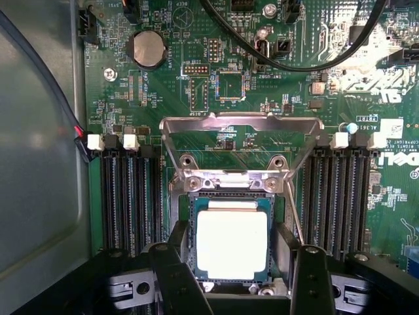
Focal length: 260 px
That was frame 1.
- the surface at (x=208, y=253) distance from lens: 0.158 m.
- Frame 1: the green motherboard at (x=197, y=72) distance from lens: 0.156 m.
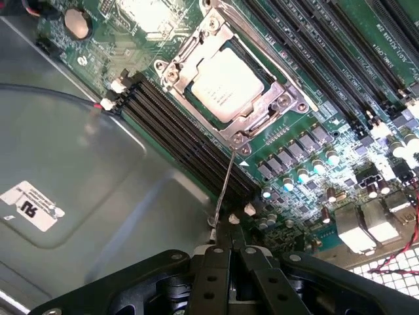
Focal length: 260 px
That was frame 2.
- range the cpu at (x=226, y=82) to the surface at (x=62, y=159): 0.126 m.
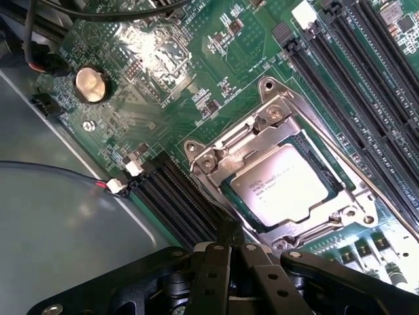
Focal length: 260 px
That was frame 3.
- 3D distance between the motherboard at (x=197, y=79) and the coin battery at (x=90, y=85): 0.065 m.
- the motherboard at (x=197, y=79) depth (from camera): 0.142 m.
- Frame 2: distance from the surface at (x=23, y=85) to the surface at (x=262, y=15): 0.174 m.
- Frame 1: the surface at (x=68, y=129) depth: 0.148 m.
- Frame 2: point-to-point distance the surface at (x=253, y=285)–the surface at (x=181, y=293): 0.031 m.
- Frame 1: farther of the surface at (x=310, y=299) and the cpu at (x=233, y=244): The cpu at (x=233, y=244).
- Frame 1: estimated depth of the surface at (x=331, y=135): 0.153 m.
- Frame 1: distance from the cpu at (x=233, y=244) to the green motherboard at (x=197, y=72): 0.106 m.
